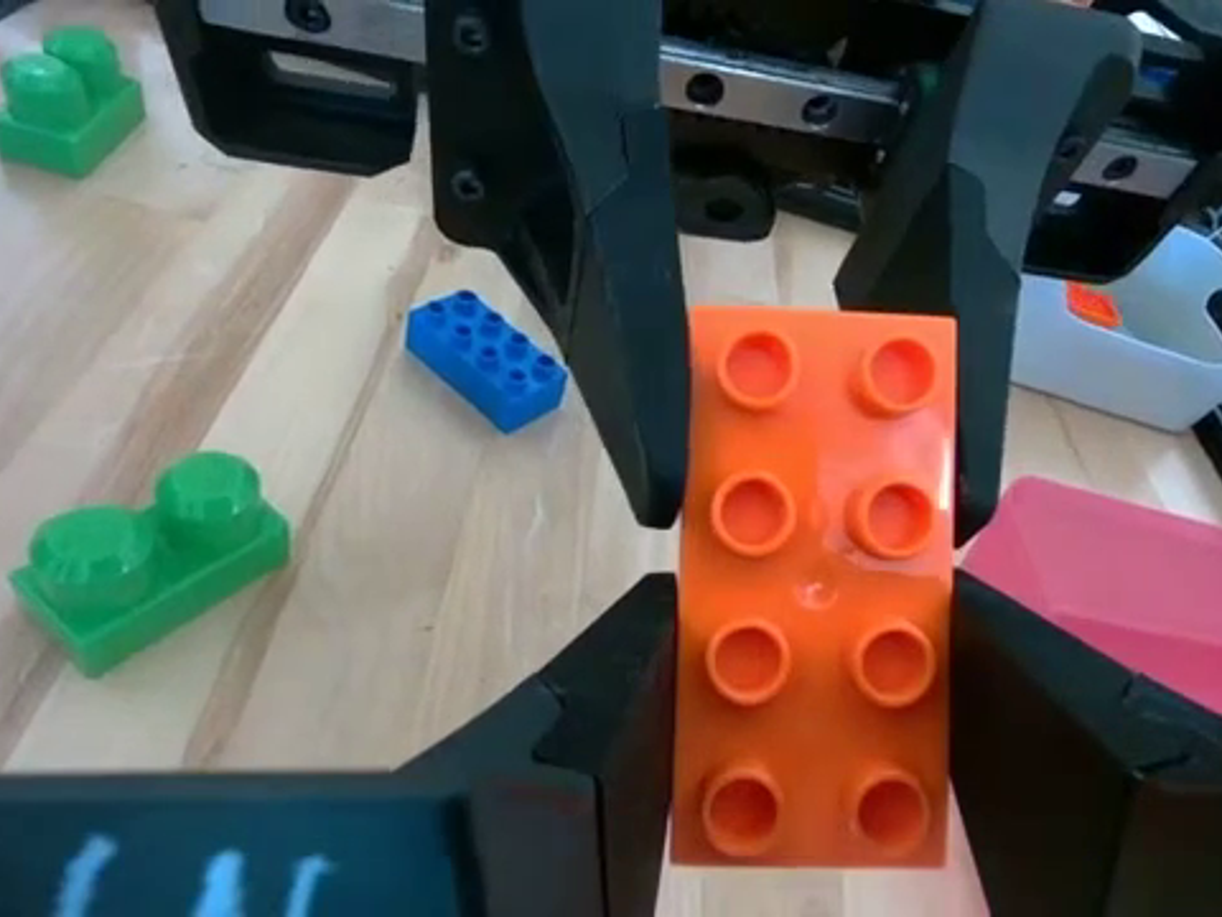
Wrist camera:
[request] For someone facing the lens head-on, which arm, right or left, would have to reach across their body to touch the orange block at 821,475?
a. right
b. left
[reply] a
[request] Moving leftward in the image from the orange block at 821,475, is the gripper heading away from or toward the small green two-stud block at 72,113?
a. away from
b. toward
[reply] b
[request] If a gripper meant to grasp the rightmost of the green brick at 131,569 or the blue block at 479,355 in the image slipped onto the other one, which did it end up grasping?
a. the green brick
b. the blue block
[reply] a
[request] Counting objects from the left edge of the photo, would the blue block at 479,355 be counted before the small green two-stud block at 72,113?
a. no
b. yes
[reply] a
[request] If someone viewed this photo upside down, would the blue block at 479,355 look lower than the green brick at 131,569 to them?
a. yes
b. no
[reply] a
